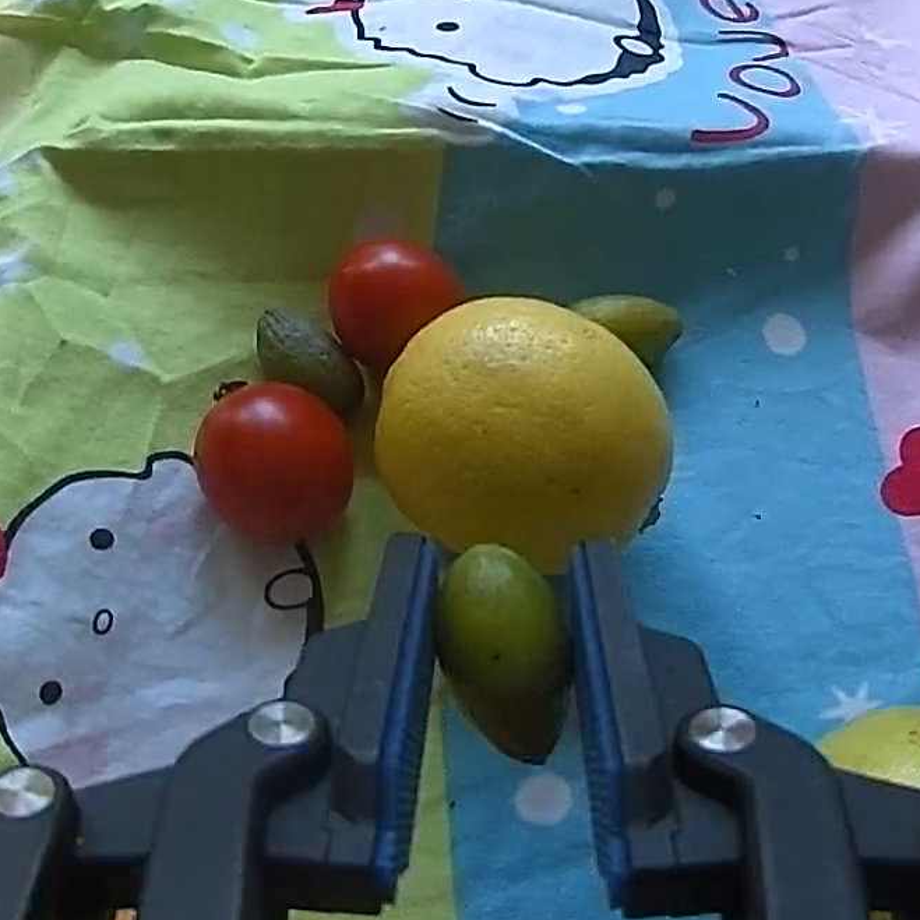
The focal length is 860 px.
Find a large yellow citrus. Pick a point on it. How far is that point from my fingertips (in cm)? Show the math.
Where the fingertips would meet: pixel (512, 573), depth: about 13.1 cm
Large yellow citrus: pixel (521, 427), depth: about 14.7 cm
Ahead = object depth - fingertip depth = 14.7 - 13.1 = 1.6 cm
Right of the fingertips: about 0.2 cm
Down from the fingertips: about -2.1 cm
Total distance = sqrt(ahead^2 + right^2 + down^2) = sqrt(1.6^2 + 0.2^2 + (-2.1)^2) = 2.6 cm
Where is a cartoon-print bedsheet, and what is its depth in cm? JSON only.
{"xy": [9, 56], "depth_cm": 20.7}
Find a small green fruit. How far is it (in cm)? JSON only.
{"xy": [296, 352], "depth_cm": 18.1}
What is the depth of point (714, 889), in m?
0.067
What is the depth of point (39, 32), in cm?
21.2
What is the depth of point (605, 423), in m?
0.151
